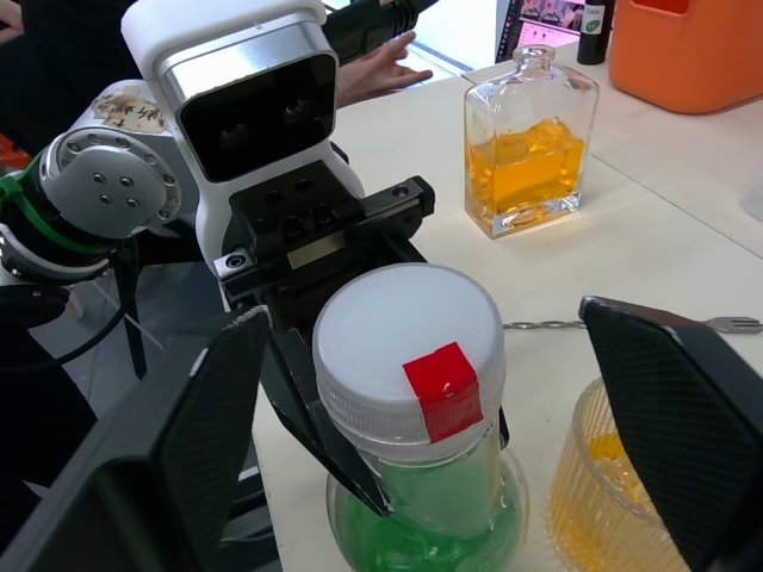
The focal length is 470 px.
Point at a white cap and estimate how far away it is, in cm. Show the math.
Pixel: (403, 312)
Endpoints: (409, 265), (409, 460)
Size in pixels = 460 - 265 = 195 px
Real size: about 3.9 cm
Distance from the camera = focal length * real size / size in pixels = 470 * 3.9 / 195 = 9.4 cm
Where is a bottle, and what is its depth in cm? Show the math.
Pixel: (528, 119)
Endpoints: (532, 45), (532, 225)
Size in pixels = 225 - 45 = 180 px
Real size: about 14.1 cm
Distance from the camera = focal length * real size / size in pixels = 470 * 14.1 / 180 = 36.8 cm
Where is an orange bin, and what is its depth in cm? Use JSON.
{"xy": [687, 56], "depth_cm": 48.1}
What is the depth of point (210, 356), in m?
0.07
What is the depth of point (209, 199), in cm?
14.5
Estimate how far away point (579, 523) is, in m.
0.20
